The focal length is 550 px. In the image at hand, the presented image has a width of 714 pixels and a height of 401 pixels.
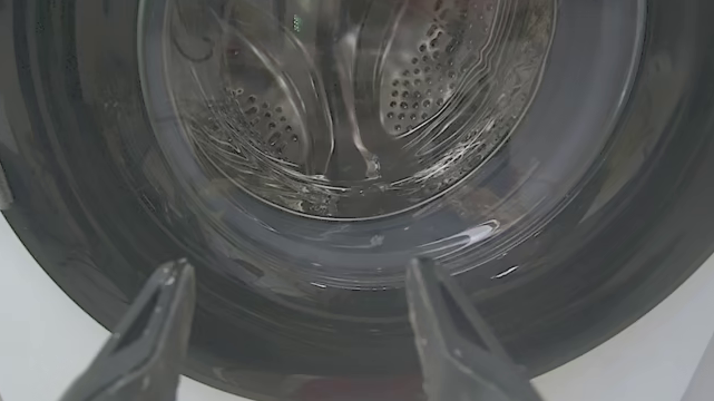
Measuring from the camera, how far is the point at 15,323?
380mm

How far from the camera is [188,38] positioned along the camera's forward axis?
345 millimetres

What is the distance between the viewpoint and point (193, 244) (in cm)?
36.5

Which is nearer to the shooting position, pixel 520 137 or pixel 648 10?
pixel 648 10

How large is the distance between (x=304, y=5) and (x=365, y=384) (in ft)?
0.90

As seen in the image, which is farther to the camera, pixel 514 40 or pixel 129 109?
pixel 514 40

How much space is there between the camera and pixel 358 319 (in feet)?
1.29

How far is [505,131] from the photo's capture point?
1.433ft

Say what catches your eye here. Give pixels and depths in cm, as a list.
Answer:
- washing machine door (383, 126): 42.5 cm

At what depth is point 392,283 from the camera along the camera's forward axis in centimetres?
41.2

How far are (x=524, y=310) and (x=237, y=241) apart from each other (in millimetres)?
213

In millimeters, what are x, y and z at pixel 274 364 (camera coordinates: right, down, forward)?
(-61, 121, 391)

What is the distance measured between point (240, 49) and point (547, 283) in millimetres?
268

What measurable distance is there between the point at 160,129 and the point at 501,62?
0.24 meters

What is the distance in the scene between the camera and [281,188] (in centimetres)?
42.1

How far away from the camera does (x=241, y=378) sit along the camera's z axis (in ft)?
1.27

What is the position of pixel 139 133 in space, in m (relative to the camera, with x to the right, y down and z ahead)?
(-0.138, -0.043, 0.340)
